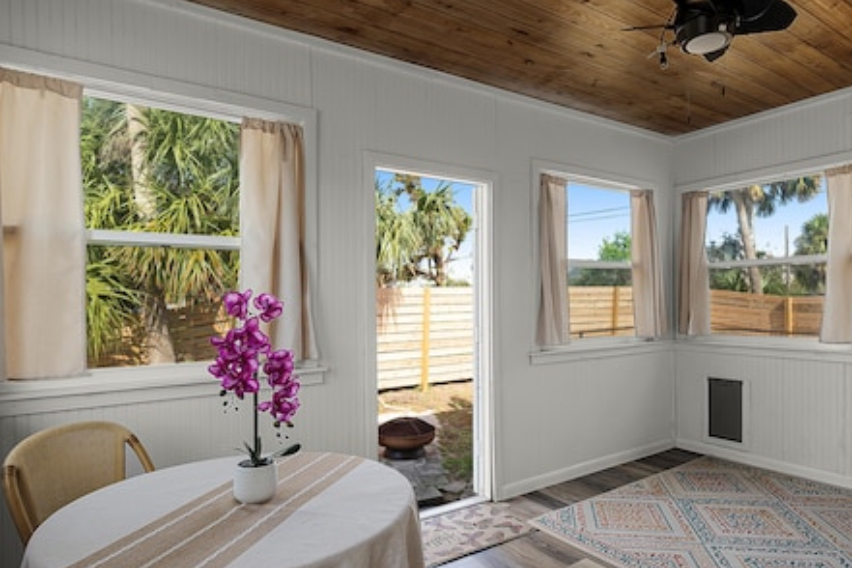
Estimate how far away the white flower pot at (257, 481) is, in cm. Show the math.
Endpoints: (232, 483), (277, 483)
Actual size ≈ 12.6 cm
Apparent size = 277 − 232 = 45 px
Focal length ≈ 560 px
Distance = focal length × actual size ÷ apparent size = 560 × 12.6 ÷ 45 = 156.8 cm
